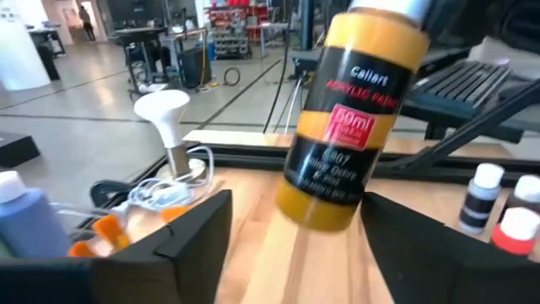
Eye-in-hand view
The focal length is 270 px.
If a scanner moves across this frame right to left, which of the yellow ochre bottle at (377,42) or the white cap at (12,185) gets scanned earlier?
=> the yellow ochre bottle
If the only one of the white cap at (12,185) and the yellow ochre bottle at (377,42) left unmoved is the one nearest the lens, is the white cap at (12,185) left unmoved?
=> no
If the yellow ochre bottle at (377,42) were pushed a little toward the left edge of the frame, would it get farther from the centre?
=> no
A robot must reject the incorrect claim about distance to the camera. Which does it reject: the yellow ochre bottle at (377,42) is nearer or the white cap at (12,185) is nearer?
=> the white cap is nearer
